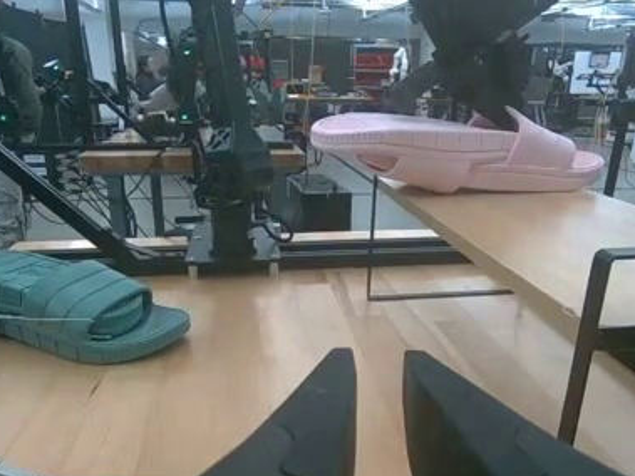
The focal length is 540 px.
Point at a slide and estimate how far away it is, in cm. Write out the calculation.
Position in the image: (461, 148)
Edge pixels: (319, 150), (580, 150)
Apparent size = 580 - 319 = 261 px
Physical size ≈ 25.9 cm
Distance from the camera = focal length × physical size / apparent size = 540 × 25.9 / 261 = 53.6 cm
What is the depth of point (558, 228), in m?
0.418
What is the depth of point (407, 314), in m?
0.623
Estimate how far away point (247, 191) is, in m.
0.703
